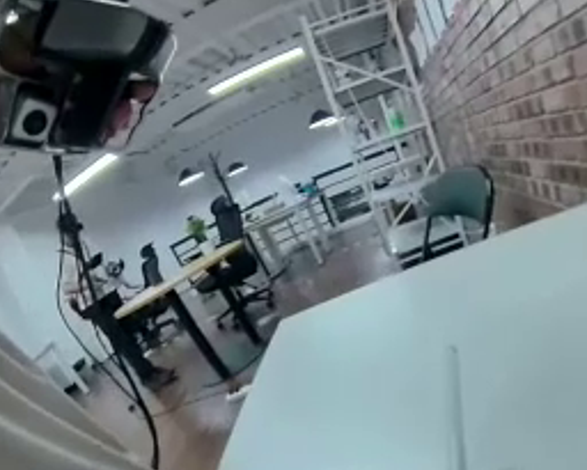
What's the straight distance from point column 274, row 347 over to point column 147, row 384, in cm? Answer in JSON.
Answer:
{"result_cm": 336.4}
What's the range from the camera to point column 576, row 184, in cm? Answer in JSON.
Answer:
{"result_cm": 63.3}
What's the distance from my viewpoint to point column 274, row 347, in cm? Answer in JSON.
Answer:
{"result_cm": 45.5}
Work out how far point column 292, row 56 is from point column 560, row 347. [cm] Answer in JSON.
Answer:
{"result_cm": 450.1}
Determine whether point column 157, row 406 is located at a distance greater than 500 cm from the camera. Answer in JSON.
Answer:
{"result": false}
